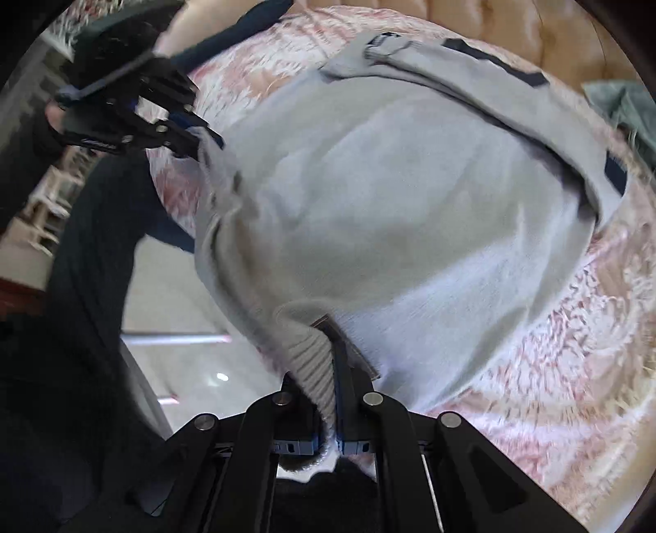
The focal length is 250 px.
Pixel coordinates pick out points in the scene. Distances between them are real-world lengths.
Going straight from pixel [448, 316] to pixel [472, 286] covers 0.02 metres.
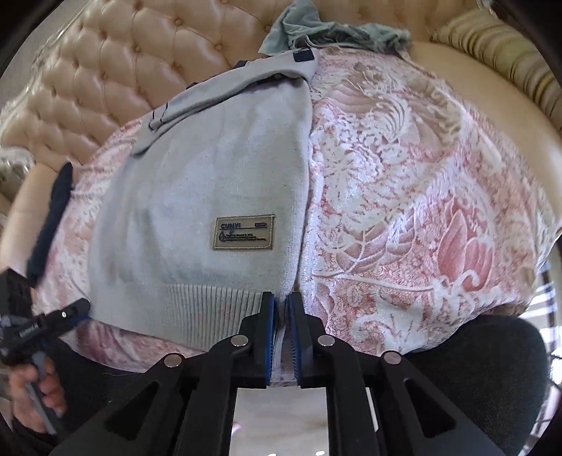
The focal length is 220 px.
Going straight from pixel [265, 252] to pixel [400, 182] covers 0.12 metres.
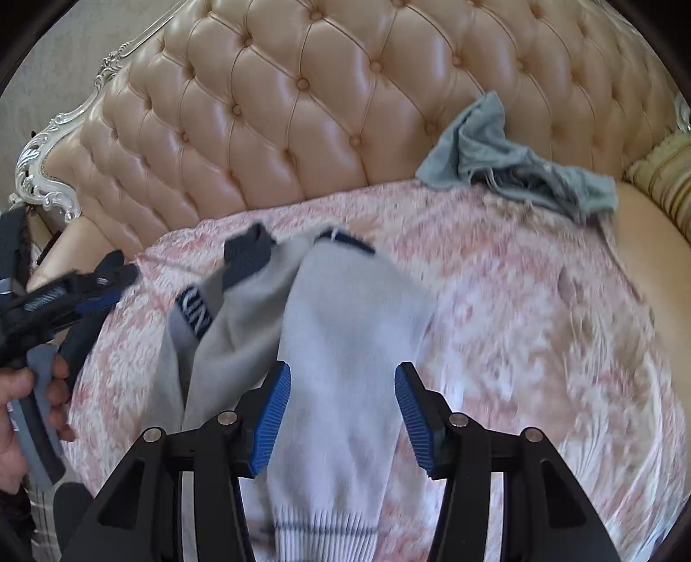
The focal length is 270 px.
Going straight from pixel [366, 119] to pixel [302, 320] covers 0.38 metres.
